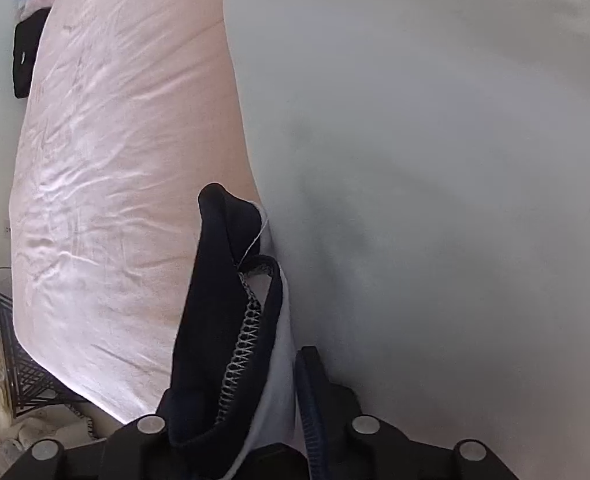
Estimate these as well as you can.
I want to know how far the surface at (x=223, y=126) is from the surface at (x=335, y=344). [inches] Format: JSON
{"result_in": 5.6}

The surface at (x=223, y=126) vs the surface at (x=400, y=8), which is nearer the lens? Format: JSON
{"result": "surface at (x=400, y=8)"}

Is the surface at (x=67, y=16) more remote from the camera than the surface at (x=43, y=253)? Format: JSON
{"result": true}

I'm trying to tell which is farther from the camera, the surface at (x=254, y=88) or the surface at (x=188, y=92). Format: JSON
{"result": "surface at (x=188, y=92)"}

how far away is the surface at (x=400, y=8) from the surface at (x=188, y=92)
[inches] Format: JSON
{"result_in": 6.5}

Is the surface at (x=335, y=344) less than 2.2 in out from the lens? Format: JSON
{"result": false}

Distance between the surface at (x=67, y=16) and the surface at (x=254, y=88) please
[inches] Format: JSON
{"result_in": 27.0}

